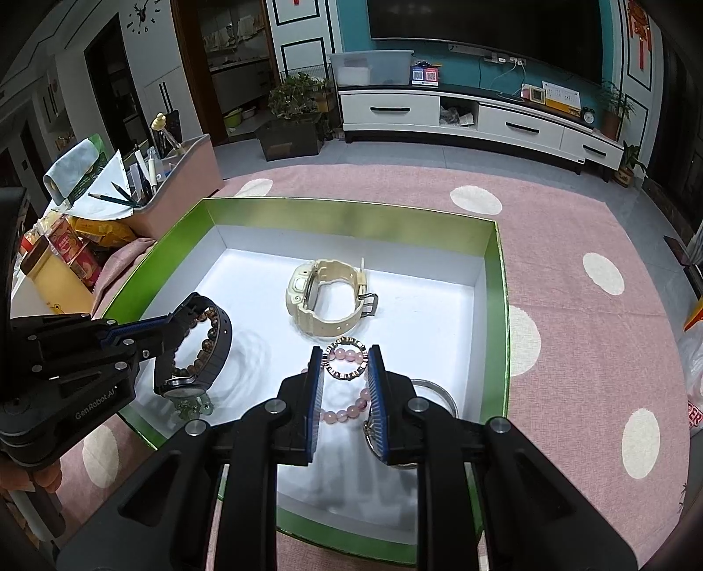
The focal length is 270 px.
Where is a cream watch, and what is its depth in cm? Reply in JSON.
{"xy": [301, 294], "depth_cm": 19.2}
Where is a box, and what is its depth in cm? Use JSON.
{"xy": [435, 272], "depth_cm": 22.3}
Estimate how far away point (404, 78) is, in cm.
122.3
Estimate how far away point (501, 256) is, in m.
0.146
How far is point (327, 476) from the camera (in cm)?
13.9
